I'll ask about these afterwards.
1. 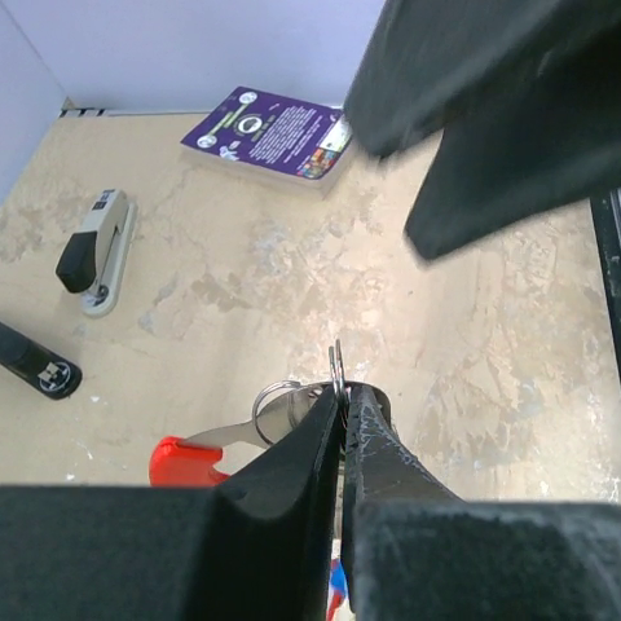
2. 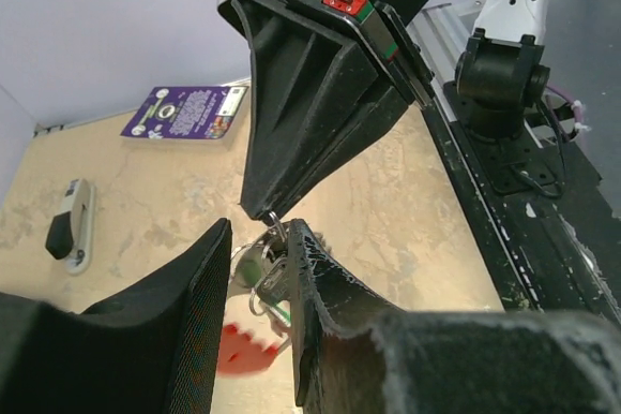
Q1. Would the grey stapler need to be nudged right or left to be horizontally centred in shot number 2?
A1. right

